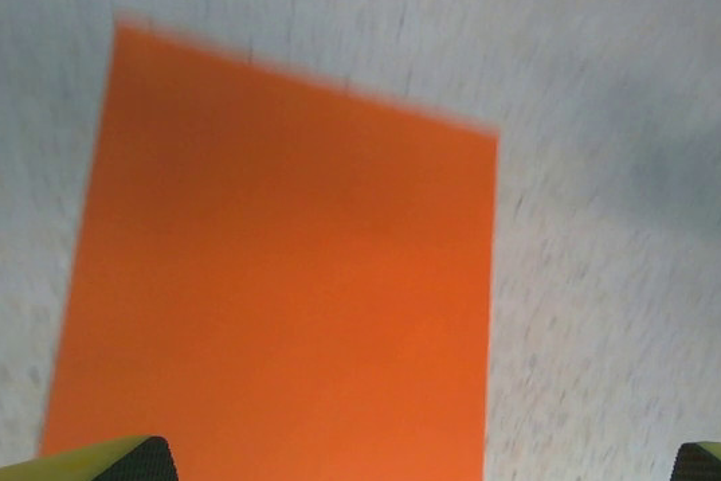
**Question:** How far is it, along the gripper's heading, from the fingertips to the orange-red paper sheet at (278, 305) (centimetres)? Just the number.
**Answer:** 12.6

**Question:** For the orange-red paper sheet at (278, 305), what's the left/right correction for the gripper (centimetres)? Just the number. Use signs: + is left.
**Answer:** 6.3

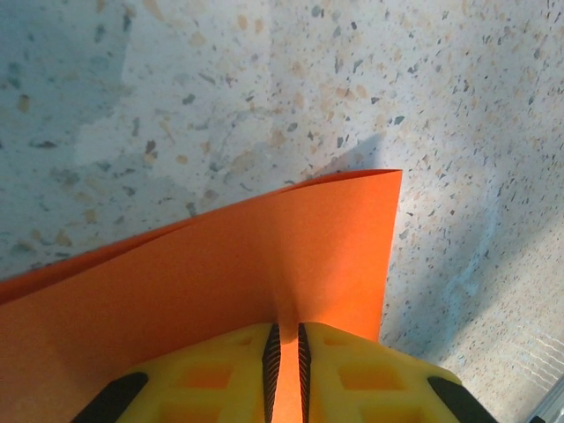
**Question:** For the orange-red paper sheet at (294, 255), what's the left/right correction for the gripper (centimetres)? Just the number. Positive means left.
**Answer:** -0.2

